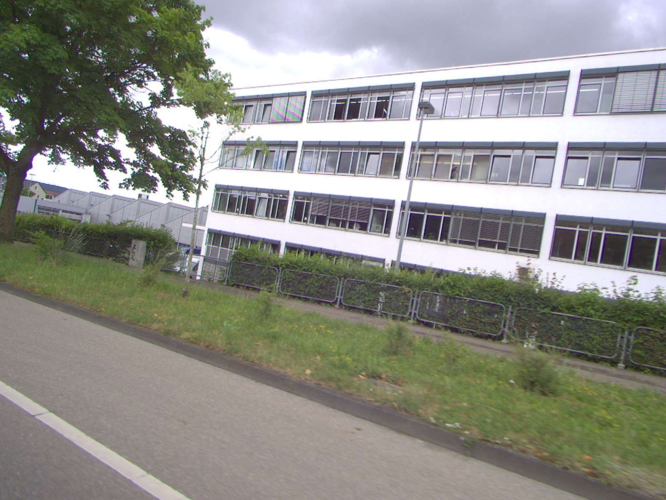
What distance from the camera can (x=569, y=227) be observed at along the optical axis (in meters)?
22.2

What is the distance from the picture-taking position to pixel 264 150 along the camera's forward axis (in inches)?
353

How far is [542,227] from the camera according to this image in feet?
69.2

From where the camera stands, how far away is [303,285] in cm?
1361

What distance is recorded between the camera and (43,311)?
7407mm

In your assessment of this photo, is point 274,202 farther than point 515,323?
Yes

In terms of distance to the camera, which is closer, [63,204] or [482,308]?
[482,308]

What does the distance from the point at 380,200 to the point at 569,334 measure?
18.4 meters

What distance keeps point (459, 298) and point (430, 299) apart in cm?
88

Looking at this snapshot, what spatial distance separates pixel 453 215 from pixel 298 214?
55.9 ft

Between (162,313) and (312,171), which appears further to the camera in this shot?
(312,171)

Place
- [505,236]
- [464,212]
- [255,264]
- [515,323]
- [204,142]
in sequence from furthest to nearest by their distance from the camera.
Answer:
[505,236] > [464,212] > [255,264] > [515,323] > [204,142]

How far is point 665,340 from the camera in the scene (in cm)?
822

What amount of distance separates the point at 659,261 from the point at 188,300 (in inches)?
1029

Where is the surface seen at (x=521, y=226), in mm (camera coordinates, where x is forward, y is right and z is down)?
(25196, 11850, -1416)

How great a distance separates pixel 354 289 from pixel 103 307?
23.2 feet

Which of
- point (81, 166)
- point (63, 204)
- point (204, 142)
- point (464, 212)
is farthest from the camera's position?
point (63, 204)

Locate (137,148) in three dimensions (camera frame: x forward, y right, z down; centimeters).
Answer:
(1794, -816, -409)

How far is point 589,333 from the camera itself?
29.5 feet

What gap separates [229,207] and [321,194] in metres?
11.8

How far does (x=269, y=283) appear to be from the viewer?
14400mm

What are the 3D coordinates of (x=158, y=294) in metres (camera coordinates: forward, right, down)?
(9.03, -3.71, 0.92)

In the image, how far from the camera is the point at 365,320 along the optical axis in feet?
34.7
